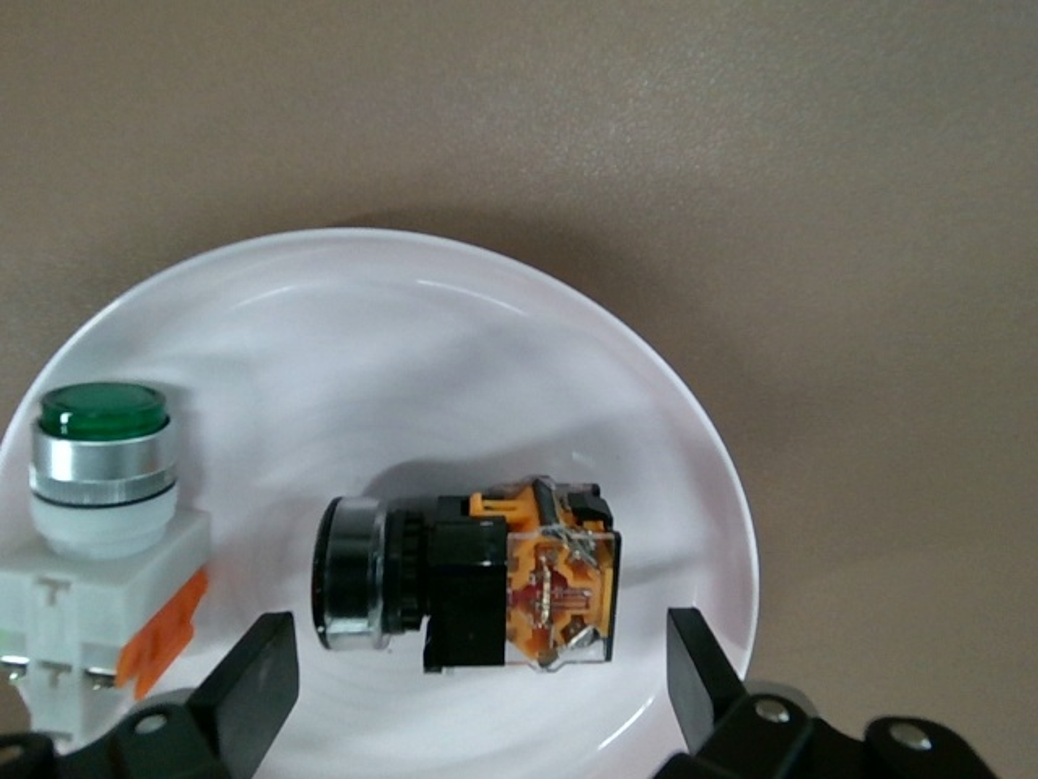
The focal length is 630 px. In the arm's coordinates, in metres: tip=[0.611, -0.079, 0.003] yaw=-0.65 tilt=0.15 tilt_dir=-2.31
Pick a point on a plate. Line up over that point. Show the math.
Plate: at (330, 364)
Spot straight below the gripper: (481, 620)
Gap right in the picture ≈ -0.036 m
Gap up in the picture ≈ 0.067 m
Picture right, in the arm's axes = (cos(yaw), sin(yaw)) = (cos(-0.65), sin(-0.65)) = (0.796, -0.605)
Picture up, in the arm's axes = (-sin(yaw), cos(yaw)) = (0.605, 0.796)
Move = gap right × picture right + gap up × picture up = -0.036 × (0.796, -0.605) + 0.067 × (0.605, 0.796) = (0.012, 0.075) m
Target = tip + move = (0.611, -0.079) + (0.012, 0.075) = (0.623, -0.004) m
Distance to move = √(0.012² + 0.075²) = 0.076 m
Lined up before the move (within 0.02 m)? 0.076 ≥ 0.02, so no
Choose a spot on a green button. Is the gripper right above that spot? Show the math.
Green button: at (102, 409)
Spot straight below the gripper: (481, 620)
Gap right in the picture ≈ -0.079 m
Gap up in the picture ≈ 0.062 m
Picture right, in the arm's axes = (cos(yaw), sin(yaw)) = (cos(-0.65), sin(-0.65)) = (0.796, -0.605)
Picture up, in the arm's axes = (-sin(yaw), cos(yaw)) = (0.605, 0.796)
Move = gap right × picture right + gap up × picture up = -0.079 × (0.796, -0.605) + 0.062 × (0.605, 0.796) = (-0.025, 0.097) m
Target = tip + move = (0.611, -0.079) + (-0.025, 0.097) = (0.586, 0.018) m
Distance to move = √((-0.025)² + 0.097²) = 0.100 m
Lined up (within 0.02 m)? 0.100 ≥ 0.02, so no
